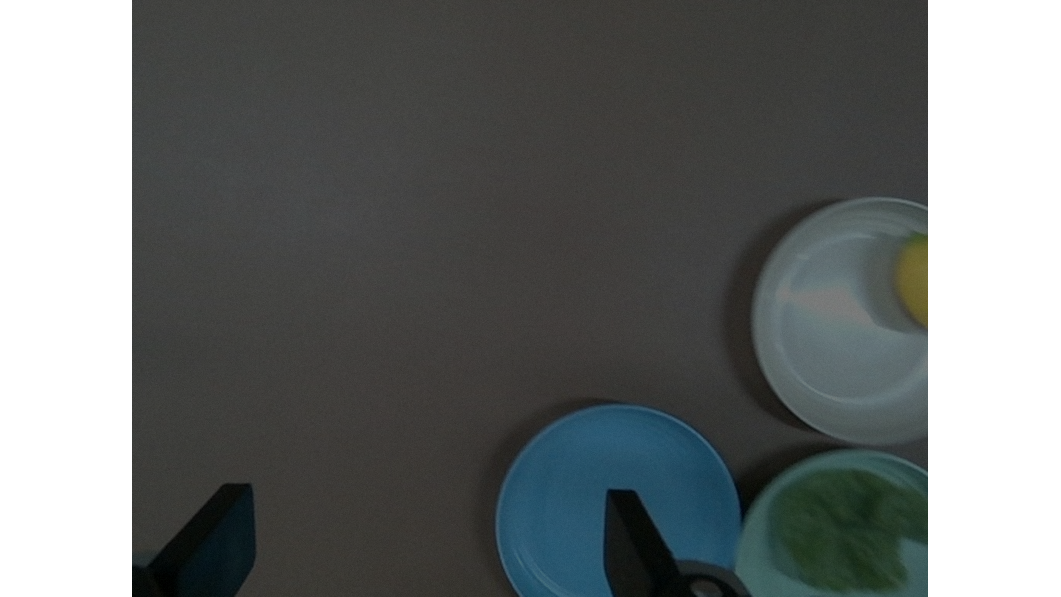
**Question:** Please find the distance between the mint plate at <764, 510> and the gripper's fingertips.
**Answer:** approximately 42 centimeters

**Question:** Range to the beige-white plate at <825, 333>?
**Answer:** approximately 49 centimeters

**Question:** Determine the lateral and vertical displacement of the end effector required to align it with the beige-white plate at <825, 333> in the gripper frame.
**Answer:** right 31 centimeters, up 0 centimeters

